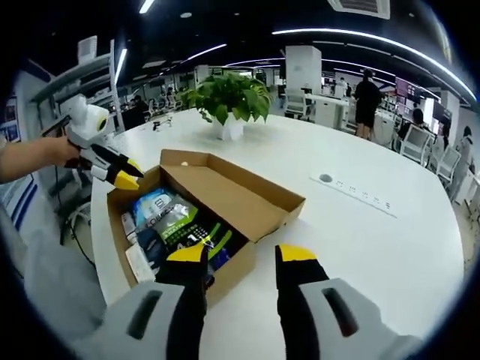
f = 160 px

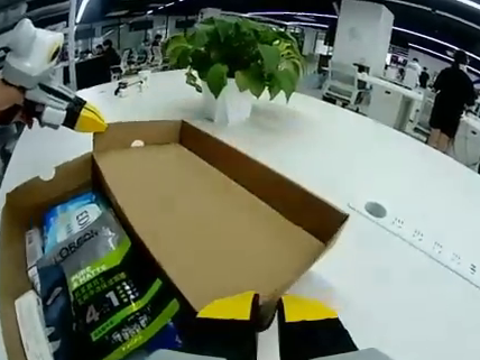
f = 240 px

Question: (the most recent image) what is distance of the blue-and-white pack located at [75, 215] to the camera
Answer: It's 25.8 centimetres away.

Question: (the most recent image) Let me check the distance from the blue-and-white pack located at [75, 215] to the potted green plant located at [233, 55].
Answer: I'd say 45.3 centimetres.

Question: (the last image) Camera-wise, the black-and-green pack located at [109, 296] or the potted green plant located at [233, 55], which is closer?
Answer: The black-and-green pack is nearer.

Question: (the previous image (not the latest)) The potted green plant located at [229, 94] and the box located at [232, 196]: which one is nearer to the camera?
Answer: The box, it seems.

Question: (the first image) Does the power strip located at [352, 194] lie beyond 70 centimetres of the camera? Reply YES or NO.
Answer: NO

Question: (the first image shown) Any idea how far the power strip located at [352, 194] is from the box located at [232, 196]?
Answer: Estimated: 32.0 centimetres.

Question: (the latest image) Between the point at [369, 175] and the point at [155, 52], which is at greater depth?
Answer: The farther one is the point at [155, 52].

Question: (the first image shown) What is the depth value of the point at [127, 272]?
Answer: 13.7 centimetres, roughly.

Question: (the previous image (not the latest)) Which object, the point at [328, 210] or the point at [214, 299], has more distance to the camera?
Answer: My answer is the point at [328, 210].

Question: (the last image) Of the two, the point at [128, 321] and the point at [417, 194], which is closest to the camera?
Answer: the point at [128, 321]

